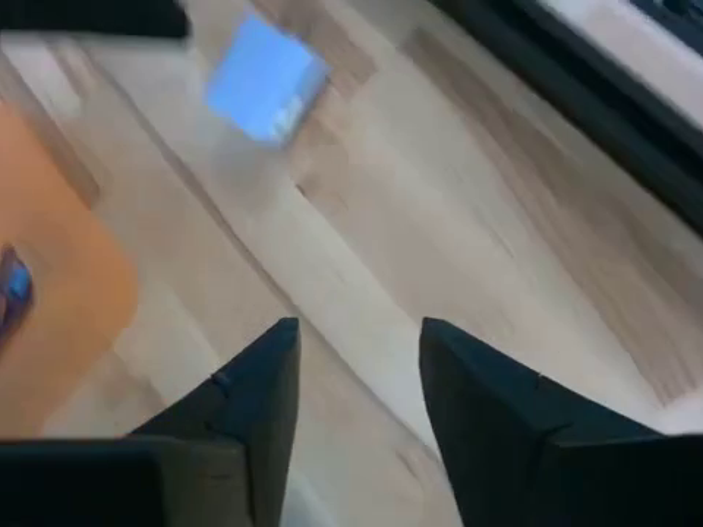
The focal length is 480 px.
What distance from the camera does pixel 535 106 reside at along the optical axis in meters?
0.191

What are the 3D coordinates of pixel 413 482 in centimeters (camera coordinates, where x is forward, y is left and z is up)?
(20.6, -2.7, -9.4)

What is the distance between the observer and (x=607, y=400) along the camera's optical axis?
18.2 cm

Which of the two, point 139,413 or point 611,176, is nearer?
point 611,176

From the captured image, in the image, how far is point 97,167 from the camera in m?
0.273

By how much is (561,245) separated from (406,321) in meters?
0.069

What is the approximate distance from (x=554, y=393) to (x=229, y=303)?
0.191 meters

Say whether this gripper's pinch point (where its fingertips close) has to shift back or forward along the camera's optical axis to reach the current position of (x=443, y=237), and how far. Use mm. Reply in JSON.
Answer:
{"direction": "forward", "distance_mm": 93}

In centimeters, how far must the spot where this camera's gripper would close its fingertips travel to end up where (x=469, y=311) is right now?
10.0

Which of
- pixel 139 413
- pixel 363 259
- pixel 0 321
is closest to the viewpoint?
pixel 363 259

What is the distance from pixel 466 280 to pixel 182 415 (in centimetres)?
15.4

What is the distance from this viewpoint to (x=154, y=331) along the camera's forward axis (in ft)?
0.839

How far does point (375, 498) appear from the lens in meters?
0.212

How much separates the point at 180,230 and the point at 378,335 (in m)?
0.121

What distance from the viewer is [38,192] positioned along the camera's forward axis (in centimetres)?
28.8

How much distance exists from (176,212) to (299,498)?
0.519 feet

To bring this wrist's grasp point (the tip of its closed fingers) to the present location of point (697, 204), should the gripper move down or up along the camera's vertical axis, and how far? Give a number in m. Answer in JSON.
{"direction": "up", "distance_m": 0.038}

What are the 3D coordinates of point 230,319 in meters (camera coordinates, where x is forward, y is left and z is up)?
(0.239, 0.062, -0.029)

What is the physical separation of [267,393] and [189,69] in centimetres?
23.2

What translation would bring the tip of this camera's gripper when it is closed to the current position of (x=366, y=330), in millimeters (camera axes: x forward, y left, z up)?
(104, -2, -11)

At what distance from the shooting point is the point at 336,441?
8.60 inches

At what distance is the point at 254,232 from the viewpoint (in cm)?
23.5

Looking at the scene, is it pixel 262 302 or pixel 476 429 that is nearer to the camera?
pixel 476 429

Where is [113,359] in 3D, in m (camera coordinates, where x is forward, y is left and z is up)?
(0.265, 0.137, -0.055)

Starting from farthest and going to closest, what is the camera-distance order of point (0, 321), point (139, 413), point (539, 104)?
point (0, 321), point (139, 413), point (539, 104)

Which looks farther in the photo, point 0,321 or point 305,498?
point 0,321

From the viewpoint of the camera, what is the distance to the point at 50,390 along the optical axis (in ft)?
0.923
